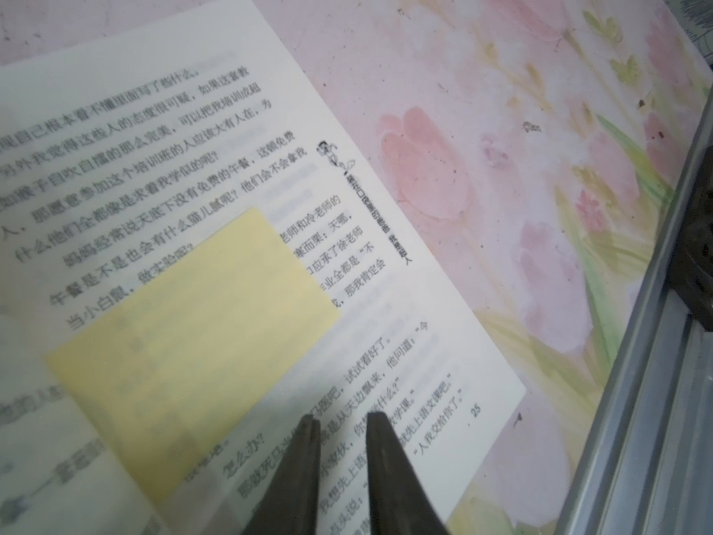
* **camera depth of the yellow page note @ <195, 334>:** 10.2 cm
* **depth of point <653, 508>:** 17.6 cm
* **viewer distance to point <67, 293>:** 9.0 cm
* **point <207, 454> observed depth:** 9.8 cm
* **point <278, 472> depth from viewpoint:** 7.1 cm
